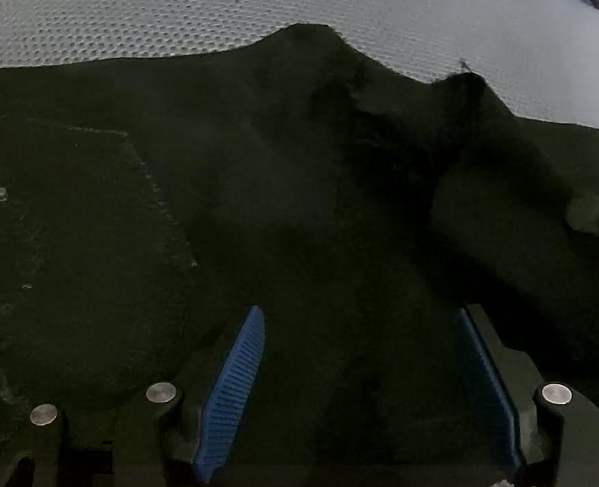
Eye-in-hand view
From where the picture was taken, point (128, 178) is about 15.5 centimeters away.
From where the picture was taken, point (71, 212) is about 14.2 centimeters away.
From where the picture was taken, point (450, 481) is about 15.1 centimeters away.
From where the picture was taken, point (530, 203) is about 17.5 centimeters away.
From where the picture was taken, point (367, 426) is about 15.4 centimeters away.
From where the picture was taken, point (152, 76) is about 17.4 centimeters away.
